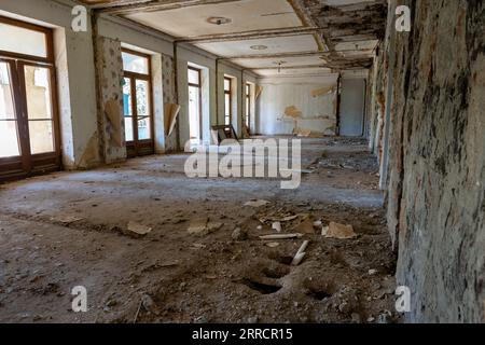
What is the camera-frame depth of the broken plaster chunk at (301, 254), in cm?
238.7
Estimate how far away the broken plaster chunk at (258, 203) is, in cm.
377.3
